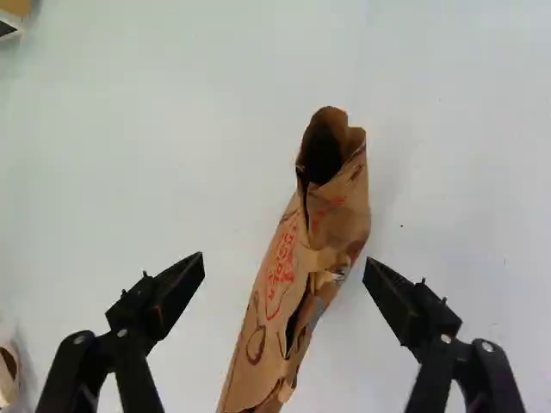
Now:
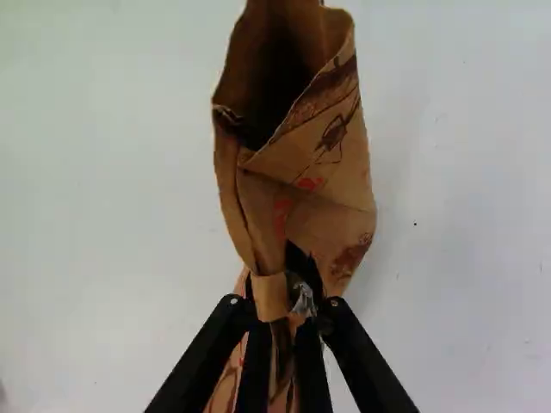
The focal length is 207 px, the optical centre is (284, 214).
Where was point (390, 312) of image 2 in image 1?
hidden
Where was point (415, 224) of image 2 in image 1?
[402, 226]
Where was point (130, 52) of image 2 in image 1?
[165, 81]
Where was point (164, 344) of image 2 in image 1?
[191, 329]
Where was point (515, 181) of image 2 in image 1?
[483, 192]
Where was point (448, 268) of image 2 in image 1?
[430, 262]
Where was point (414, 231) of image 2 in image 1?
[401, 230]
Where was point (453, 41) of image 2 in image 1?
[433, 80]
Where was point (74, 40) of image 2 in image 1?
[113, 66]
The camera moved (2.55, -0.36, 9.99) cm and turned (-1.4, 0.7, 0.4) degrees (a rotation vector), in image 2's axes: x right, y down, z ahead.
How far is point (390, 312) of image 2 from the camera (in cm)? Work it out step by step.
Match in image 1: hidden, so can't triangulate
Depth by eye ≈ 41.5 cm
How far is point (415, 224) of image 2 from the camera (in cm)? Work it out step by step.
Match in image 1: (402, 226)
Lens distortion: small
With the camera's turn undone = (402, 226) rotated by (1.4, -0.7, -0.4) degrees = (399, 220)
Shift in x = 399 − 415 = -16 px
Pixels from centre = 399 − 284 = 115 px
Depth = (focal length × move right − pixels from centre × move ahead) / shift = (207 × 2.55 − 115 × 9.99) / (-16) = (527.85 − 1148.85) / (-16) = -621 / (-16) = 38.8 cm
